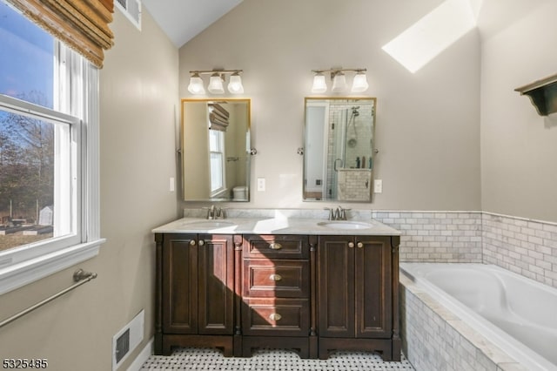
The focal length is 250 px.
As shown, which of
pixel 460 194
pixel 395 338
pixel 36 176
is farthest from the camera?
pixel 460 194

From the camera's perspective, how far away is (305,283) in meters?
1.80

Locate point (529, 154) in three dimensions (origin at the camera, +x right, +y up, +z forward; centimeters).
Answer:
(184, 23, 184)

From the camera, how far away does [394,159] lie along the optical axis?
2305 mm

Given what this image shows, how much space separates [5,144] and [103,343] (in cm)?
110

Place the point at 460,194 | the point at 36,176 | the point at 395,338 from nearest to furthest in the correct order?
1. the point at 36,176
2. the point at 395,338
3. the point at 460,194

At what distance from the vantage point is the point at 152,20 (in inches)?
73.9

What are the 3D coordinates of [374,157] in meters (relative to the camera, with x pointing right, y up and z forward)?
(0.88, 0.26, 2.30)

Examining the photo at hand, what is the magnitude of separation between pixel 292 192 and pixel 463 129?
1642 millimetres

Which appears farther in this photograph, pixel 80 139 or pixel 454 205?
pixel 454 205

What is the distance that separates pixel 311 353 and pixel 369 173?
1.52 m

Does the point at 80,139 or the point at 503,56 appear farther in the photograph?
the point at 503,56

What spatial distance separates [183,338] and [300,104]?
2.13 meters

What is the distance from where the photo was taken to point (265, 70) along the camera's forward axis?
232 cm

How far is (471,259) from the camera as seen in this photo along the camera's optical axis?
2.28 meters

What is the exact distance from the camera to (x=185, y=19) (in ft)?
6.88

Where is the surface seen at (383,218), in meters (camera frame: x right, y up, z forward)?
(0.96, -0.30, 2.31)

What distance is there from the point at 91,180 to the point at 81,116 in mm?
317

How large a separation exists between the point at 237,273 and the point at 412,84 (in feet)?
7.31

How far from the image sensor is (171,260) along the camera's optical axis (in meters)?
1.84

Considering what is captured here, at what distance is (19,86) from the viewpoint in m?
0.96

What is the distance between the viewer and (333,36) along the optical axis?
2.30 m

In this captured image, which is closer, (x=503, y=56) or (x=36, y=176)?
(x=36, y=176)
